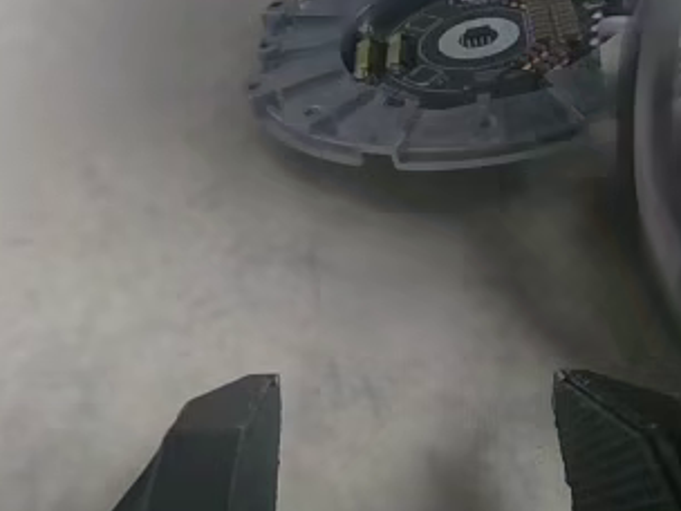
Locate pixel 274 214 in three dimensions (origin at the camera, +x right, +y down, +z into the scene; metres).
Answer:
(-0.011, -0.007, 0.150)

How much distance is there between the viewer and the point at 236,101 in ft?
0.567

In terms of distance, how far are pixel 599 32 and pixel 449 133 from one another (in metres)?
0.034

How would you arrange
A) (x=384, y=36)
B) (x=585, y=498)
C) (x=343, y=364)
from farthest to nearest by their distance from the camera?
(x=384, y=36)
(x=343, y=364)
(x=585, y=498)

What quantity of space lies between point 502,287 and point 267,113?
49 mm

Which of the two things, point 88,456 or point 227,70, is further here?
point 227,70

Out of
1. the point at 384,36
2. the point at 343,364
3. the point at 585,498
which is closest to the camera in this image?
the point at 585,498

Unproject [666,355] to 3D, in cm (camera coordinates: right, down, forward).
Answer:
(4.7, 1.4, 12.6)

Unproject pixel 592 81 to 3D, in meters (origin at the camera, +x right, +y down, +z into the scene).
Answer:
(0.039, -0.027, 0.139)

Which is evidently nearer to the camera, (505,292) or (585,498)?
(585,498)

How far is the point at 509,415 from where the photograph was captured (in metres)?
0.119

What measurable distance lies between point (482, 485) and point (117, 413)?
5.2 cm

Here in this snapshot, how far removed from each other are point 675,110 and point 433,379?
0.049 meters

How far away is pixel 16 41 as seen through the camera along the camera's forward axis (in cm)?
19.0

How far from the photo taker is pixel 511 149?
0.438 ft

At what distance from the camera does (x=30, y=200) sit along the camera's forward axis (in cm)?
15.6

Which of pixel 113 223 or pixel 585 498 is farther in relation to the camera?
pixel 113 223

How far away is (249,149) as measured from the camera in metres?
0.162

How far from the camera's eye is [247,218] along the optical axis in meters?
0.149

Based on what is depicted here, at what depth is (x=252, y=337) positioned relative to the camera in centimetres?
13.1

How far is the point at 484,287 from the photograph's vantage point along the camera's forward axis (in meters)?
0.136

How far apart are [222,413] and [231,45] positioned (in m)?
0.110

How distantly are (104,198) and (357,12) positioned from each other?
0.058m
